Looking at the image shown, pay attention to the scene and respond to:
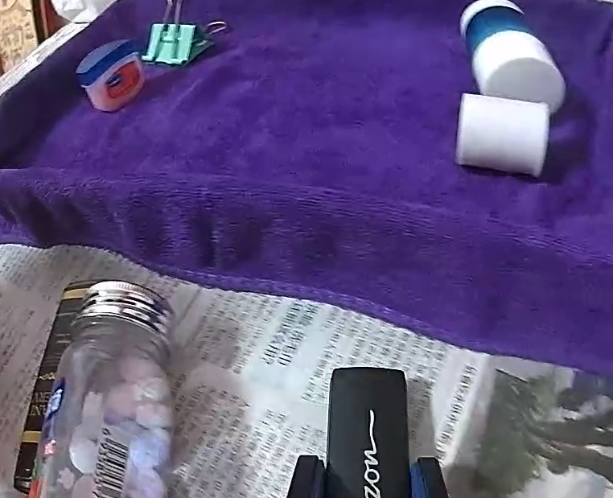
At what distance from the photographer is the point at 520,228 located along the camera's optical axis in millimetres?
118

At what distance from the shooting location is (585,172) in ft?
0.555

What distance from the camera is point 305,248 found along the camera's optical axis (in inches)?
5.70

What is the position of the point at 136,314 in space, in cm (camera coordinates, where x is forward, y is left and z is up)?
(13.5, 4.9, -1.7)

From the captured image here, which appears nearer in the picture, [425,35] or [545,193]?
[545,193]

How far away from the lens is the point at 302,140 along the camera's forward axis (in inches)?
8.22

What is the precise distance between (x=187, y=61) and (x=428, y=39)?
5.49 inches

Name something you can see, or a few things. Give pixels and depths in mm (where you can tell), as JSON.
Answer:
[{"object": "white cap", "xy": [503, 133], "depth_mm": 166}, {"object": "blue-and-white tube", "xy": [507, 43], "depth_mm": 186}, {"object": "small blue-lidded tub", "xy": [113, 76], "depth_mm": 250}, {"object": "candy bottle", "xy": [113, 427], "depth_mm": 107}, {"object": "purple towel", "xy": [324, 185]}, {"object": "green binder clip", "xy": [171, 39], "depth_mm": 283}]

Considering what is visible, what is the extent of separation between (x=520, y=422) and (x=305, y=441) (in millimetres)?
61

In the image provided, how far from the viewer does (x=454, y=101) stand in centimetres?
21.5

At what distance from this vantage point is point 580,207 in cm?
15.6

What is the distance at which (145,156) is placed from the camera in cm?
22.5

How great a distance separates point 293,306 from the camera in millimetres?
159

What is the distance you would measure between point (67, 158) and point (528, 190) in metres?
0.222

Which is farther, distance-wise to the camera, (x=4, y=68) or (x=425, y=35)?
(x=4, y=68)

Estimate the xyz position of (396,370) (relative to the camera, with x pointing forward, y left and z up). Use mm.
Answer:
(130, -24, -33)

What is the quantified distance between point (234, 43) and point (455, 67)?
0.137 meters

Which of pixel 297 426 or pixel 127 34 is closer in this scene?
pixel 297 426
